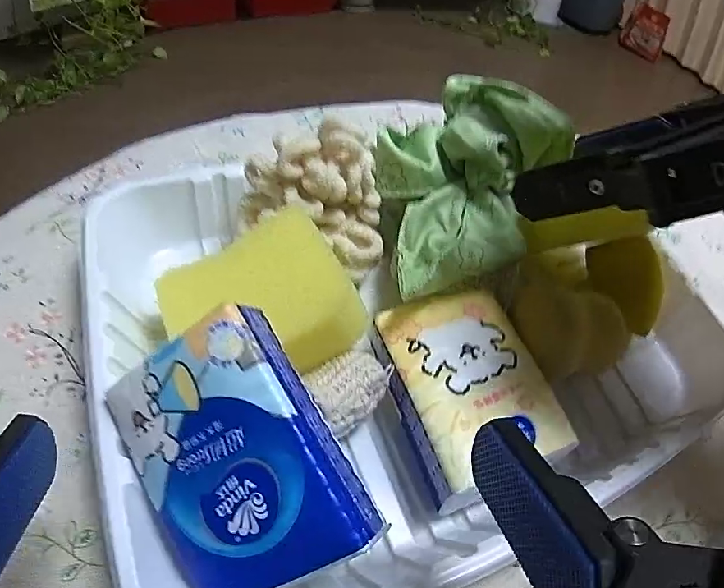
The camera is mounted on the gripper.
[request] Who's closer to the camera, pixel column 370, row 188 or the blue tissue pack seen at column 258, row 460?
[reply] Weighing pixel column 370, row 188 against the blue tissue pack seen at column 258, row 460 for camera distance, the nearer is the blue tissue pack seen at column 258, row 460.
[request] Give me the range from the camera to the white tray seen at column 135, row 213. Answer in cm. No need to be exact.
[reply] In camera coordinates, the white tray seen at column 135, row 213 has a depth of 21 centimetres.
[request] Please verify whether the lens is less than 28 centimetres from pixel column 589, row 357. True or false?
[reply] true
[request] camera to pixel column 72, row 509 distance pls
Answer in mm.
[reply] The distance from the camera to pixel column 72, row 509 is 141 millimetres.
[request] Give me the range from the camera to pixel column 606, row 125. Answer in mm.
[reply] Along the camera's viewing axis, pixel column 606, row 125 is 1482 millimetres out.
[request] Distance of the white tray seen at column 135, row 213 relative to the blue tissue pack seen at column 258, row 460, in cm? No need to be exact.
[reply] The distance of the blue tissue pack seen at column 258, row 460 from the white tray seen at column 135, row 213 is about 14 centimetres.
